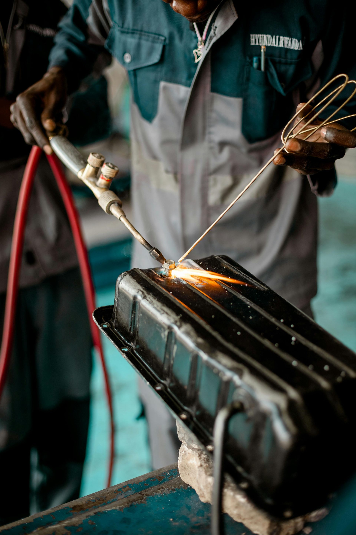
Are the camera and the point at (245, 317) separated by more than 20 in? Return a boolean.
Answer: True
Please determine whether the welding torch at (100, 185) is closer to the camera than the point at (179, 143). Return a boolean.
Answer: True
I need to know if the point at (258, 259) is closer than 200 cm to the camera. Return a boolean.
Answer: True
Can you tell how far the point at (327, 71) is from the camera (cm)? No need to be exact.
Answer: 111 cm.
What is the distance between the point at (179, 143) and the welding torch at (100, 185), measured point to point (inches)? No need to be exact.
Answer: 9 in.
